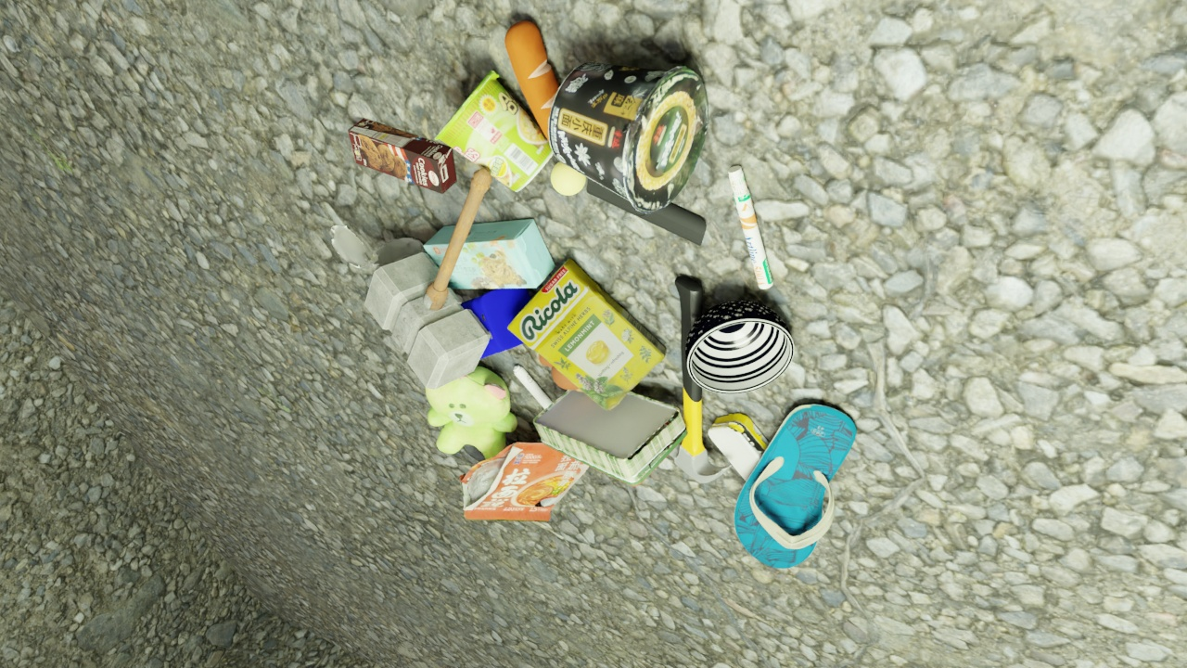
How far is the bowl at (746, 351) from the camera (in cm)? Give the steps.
Edges: (685, 345), (794, 345)
Actual size across the line of sight ~ 12.4 cm
Size in the image = 794 - 685 = 109 px
Focal length ~ 850 px
Depth = focal length * actual size / size in the image = 850 * 12.4 / 109 = 96.7 cm
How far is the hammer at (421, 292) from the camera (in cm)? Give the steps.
Edges: (475, 172), (471, 371)
Actual size across the line of sight ~ 24.3 cm
Size in the image = sqrt((475 - 471)**2 + (371 - 172)**2) = 199 px
Depth = focal length * actual size / size in the image = 850 * 24.3 / 199 = 103.8 cm
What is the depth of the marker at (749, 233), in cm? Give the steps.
Edges: (734, 164), (766, 289)
Actual size across the line of sight ~ 13.6 cm
Size in the image = sqrt((766 - 734)**2 + (289 - 164)**2) = 129 px
Depth = focal length * actual size / size in the image = 850 * 13.6 / 129 = 89.6 cm
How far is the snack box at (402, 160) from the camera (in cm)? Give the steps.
Edges: (348, 137), (456, 173)
Actual size across the line of sight ~ 14.5 cm
Size in the image = sqrt((456 - 348)**2 + (173 - 137)**2) = 114 px
Depth = focal length * actual size / size in the image = 850 * 14.5 / 114 = 108.1 cm
